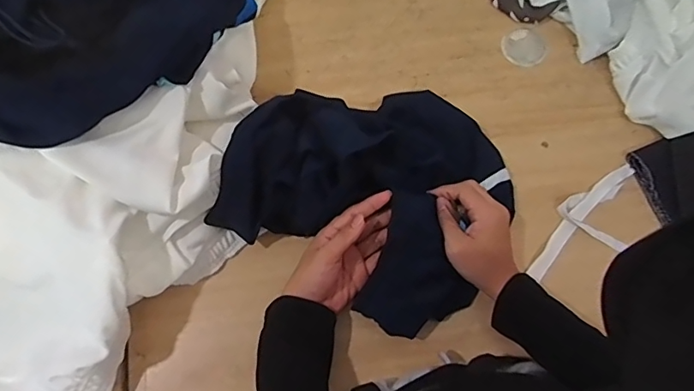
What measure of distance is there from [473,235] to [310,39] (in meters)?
0.39

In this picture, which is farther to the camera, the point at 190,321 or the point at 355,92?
the point at 355,92

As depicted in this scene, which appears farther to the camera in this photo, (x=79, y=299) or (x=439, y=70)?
(x=439, y=70)

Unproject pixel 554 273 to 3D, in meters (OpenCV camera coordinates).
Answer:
(0.275, 0.104, 0.659)

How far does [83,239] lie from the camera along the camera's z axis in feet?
1.74

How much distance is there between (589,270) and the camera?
0.65m

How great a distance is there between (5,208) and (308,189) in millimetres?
328

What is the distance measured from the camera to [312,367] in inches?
22.60

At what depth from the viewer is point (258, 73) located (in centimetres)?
73.2

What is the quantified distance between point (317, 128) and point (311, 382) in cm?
30.4

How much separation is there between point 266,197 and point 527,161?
1.219 ft

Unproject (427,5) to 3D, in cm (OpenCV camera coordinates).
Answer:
(12.5, -29.7, 77.8)

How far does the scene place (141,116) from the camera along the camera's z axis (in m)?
0.56

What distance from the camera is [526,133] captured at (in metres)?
0.72

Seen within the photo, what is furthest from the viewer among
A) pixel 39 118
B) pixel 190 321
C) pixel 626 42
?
pixel 626 42

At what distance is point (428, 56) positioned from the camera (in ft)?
2.48

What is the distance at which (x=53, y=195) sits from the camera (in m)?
0.54

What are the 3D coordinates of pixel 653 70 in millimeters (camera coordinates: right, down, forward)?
(432, -176, 702)

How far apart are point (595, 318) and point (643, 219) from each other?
162 mm

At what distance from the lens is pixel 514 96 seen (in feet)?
2.43

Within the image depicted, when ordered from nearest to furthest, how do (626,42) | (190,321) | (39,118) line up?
(39,118) < (190,321) < (626,42)

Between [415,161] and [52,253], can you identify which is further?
[415,161]

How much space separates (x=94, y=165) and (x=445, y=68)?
49.9 centimetres
